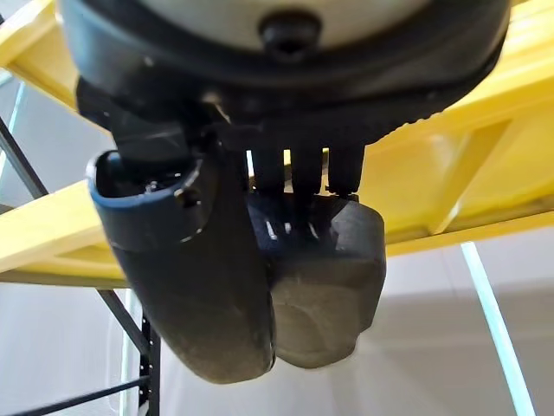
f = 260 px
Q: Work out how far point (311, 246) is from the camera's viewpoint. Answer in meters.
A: 0.08 meters.
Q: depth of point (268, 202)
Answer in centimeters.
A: 10 centimeters.
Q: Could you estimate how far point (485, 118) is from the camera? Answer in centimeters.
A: 13 centimeters.
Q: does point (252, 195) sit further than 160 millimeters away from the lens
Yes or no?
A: No.
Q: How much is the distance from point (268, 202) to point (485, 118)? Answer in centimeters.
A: 12 centimeters.
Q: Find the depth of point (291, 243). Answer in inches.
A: 3 inches.
